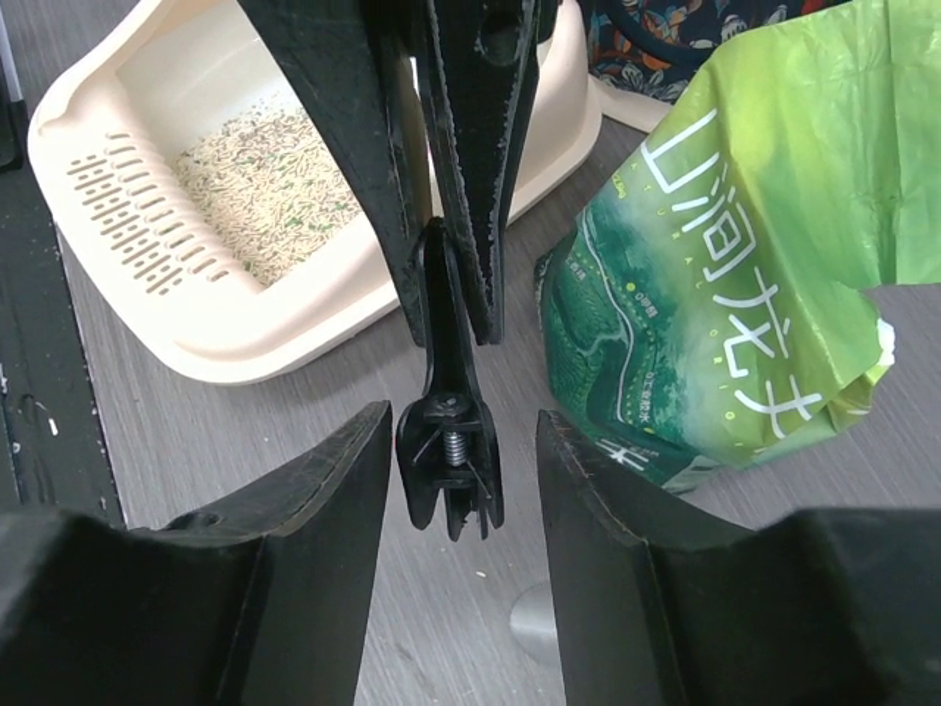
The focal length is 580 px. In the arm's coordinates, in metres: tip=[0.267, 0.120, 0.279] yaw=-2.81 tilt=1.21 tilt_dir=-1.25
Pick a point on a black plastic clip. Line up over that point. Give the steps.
Black plastic clip: at (446, 440)
Where the gripper would land: (462, 421)
Error right in the image ≈ -0.004 m
Error up in the image ≈ -0.006 m
Image right, in the arm's axes = (cos(yaw), sin(yaw)) = (cos(-2.81), sin(-2.81)) = (-0.946, -0.326)
Image up, in the arm's axes = (-sin(yaw), cos(yaw)) = (0.326, -0.946)
Move = error right × image right + error up × image up = -0.004 × (-0.946, -0.326) + (-0.006) × (0.326, -0.946) = (0.002, 0.007) m
Target = tip + move = (0.267, 0.120) + (0.002, 0.007) = (0.269, 0.127) m
Length of the move = √(0.002² + 0.007²) = 0.007 m
Already lined up (within 0.02 m)? 0.007 < 0.02, so yes
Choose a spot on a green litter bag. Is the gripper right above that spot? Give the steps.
Green litter bag: at (716, 337)
Where the gripper would land: (462, 421)
Error right in the image ≈ 0.125 m
Error up in the image ≈ 0.067 m
Image right, in the arm's axes = (cos(yaw), sin(yaw)) = (cos(-2.81), sin(-2.81)) = (-0.946, -0.326)
Image up, in the arm's axes = (-sin(yaw), cos(yaw)) = (0.326, -0.946)
Move = error right × image right + error up × image up = 0.125 × (-0.946, -0.326) + 0.067 × (0.326, -0.946) = (-0.096, -0.104) m
Target = tip + move = (0.267, 0.120) + (-0.096, -0.104) = (0.171, 0.016) m
Length of the move = √((-0.096)² + (-0.104)²) = 0.142 m
Lined up (within 0.02 m)? 0.142 ≥ 0.02, so no
